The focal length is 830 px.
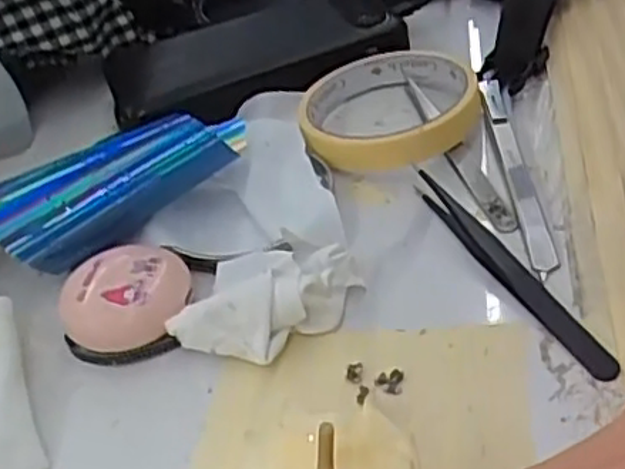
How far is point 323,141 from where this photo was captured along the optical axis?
384 mm

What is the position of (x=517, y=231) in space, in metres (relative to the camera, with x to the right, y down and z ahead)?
(0.085, -0.001, 0.338)

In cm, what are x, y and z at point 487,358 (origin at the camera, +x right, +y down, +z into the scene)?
(6.3, 4.4, 29.3)

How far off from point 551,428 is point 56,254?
20.7cm

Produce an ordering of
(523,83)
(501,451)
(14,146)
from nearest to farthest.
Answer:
(501,451) → (523,83) → (14,146)

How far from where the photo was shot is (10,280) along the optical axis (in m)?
0.366

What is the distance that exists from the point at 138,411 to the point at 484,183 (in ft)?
0.564

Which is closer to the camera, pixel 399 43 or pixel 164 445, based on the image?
pixel 164 445

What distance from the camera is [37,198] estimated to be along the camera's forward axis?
350 mm

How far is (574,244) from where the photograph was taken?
0.324m

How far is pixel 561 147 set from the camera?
1.208 ft

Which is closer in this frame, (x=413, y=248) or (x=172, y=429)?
(x=172, y=429)

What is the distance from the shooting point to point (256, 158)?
398 mm

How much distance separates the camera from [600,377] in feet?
0.902

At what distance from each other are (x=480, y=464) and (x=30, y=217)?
20.3 cm

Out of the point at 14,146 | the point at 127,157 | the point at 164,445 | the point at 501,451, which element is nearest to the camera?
the point at 501,451

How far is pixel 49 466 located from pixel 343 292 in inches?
4.61

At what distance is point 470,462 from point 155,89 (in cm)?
25.8

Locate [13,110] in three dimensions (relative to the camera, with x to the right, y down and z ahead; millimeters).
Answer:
(-155, -65, 457)

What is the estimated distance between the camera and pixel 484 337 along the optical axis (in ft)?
0.984

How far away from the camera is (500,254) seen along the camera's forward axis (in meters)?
0.316

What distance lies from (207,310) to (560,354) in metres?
0.128
